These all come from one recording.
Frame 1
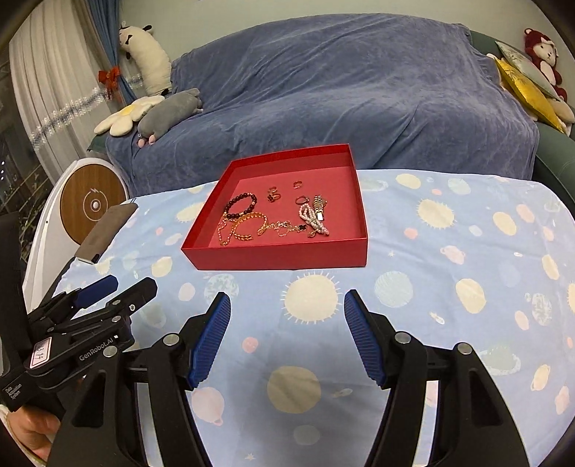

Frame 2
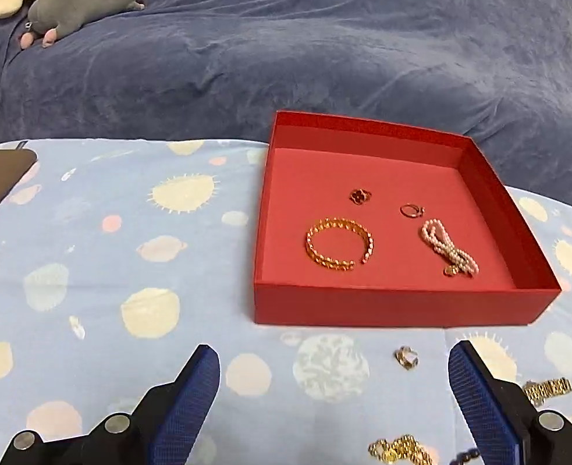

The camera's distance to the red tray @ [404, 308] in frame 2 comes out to 23 cm.
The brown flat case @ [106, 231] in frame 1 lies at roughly 45 cm from the camera.
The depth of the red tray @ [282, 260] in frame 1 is 27 cm.
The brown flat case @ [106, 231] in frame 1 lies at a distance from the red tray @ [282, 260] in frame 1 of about 50 cm.
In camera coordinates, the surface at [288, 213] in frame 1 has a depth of 36 cm.
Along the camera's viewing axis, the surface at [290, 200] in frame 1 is 38 cm out.
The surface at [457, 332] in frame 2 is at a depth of 25 cm.
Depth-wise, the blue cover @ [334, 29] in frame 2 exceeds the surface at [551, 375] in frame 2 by 65 cm.
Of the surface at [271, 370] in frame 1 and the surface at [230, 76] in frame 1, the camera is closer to the surface at [271, 370] in frame 1.
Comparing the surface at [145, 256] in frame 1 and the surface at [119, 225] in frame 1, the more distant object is the surface at [119, 225] in frame 1.
